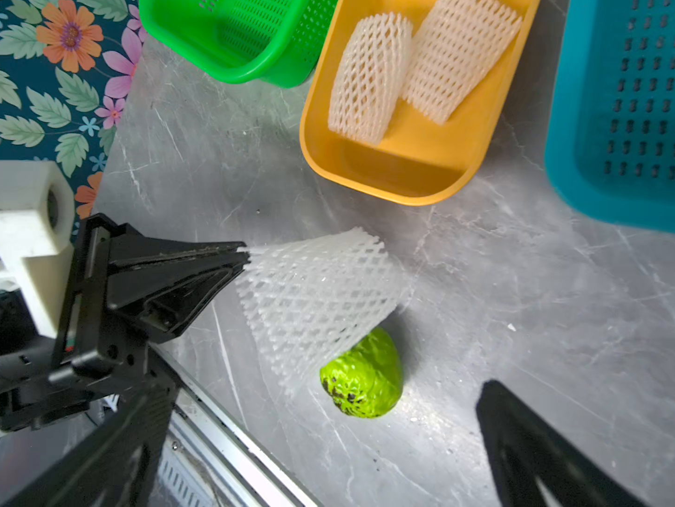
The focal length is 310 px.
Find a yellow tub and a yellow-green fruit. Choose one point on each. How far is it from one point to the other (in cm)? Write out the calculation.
Yellow tub: at (426, 158), depth ≈ 30.2 cm
Yellow-green fruit: at (361, 379), depth ≈ 24.5 cm
Offset across the image ≈ 18.6 cm
Depth offset = 30.2 - 24.5 = 5.7 cm
Total distance = sqrt(offset across the image^2 + depth offset^2) = sqrt(18.6^2 + 5.7^2) = 19.5 cm
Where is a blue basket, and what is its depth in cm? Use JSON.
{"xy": [647, 158], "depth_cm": 22.8}
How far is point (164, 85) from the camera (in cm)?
51.8
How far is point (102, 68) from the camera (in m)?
0.586
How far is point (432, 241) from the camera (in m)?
0.295
